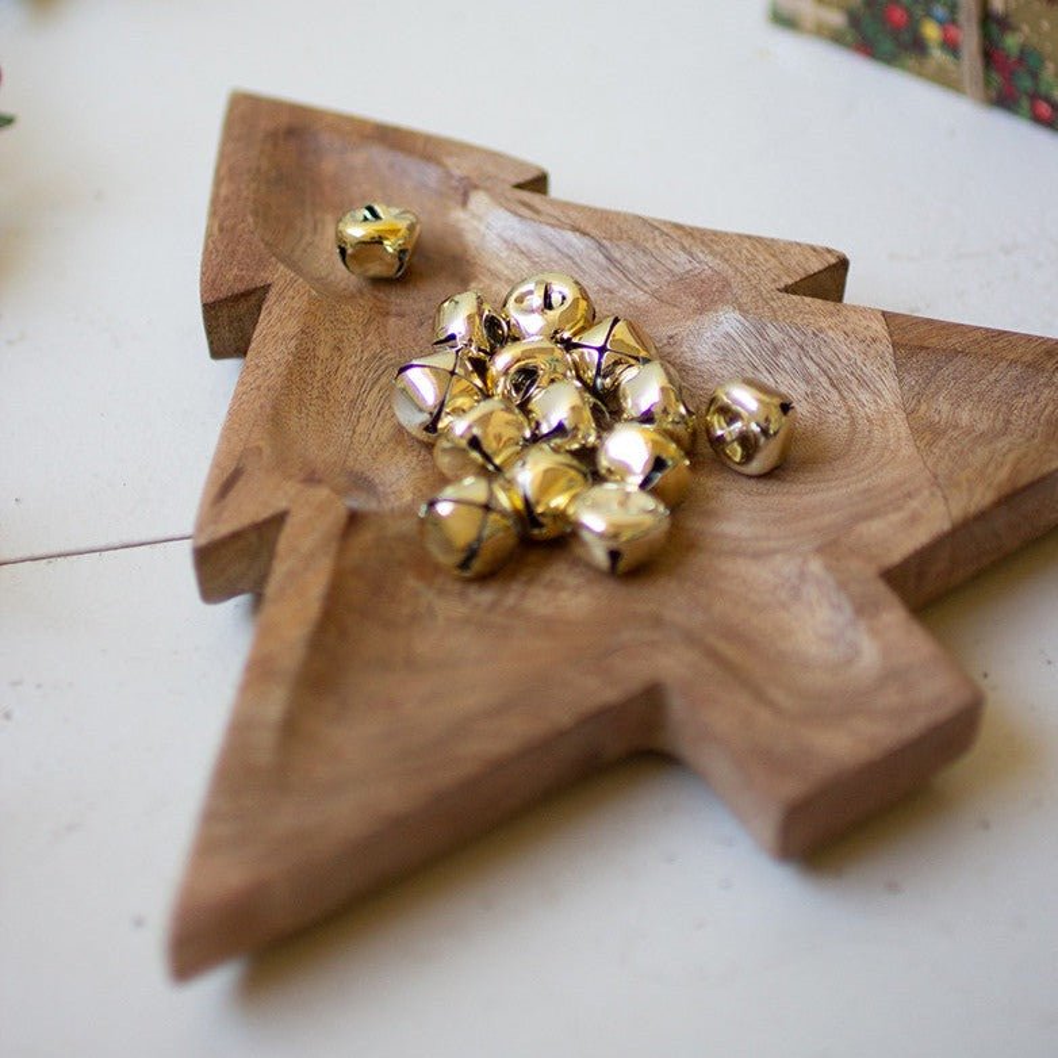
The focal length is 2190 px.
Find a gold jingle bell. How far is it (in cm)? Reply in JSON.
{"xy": [470, 526], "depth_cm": 54.4}
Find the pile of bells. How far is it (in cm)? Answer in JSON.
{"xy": [556, 429], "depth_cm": 57.8}
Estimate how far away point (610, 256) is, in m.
0.642
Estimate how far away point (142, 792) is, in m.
0.543
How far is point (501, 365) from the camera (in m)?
0.595
